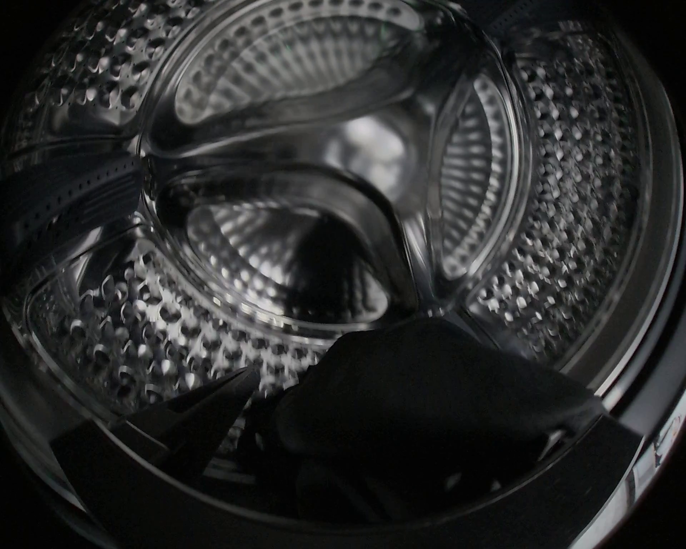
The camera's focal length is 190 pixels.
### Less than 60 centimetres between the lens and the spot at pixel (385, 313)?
yep

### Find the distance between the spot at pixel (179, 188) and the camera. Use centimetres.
15.3

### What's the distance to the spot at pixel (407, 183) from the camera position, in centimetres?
16.7

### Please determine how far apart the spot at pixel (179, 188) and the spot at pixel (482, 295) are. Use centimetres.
42.0

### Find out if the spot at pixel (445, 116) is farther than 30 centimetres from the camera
nope

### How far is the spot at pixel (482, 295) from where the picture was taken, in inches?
9.4

